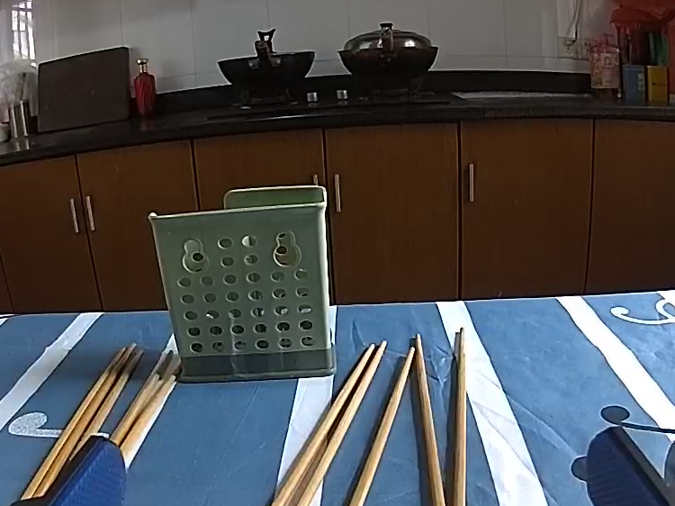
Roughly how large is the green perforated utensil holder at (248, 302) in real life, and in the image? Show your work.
Physical size ~ 15.8 cm
Edges: (237, 191), (249, 380)
Size in the image = sqrt((249 - 237)**2 + (380 - 191)**2) = 189 px
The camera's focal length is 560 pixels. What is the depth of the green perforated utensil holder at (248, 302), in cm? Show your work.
Distance from the camera = focal length * physical size / size in the image = 560 * 15.8 / 189 = 46.8 cm
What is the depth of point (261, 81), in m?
1.665
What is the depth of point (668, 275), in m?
1.678
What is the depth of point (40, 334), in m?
0.537
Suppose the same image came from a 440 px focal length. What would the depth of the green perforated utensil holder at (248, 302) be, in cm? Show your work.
Distance from the camera = focal length * physical size / size in the image = 440 * 15.8 / 189 = 36.8 cm
